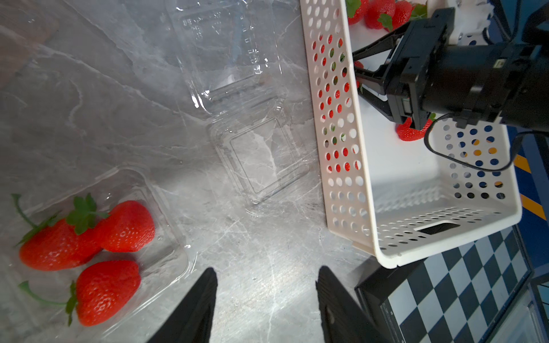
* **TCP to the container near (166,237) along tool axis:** 3.1 inches
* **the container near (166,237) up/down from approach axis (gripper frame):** 2.1 inches down
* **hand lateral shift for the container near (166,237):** 4.0 inches to the left
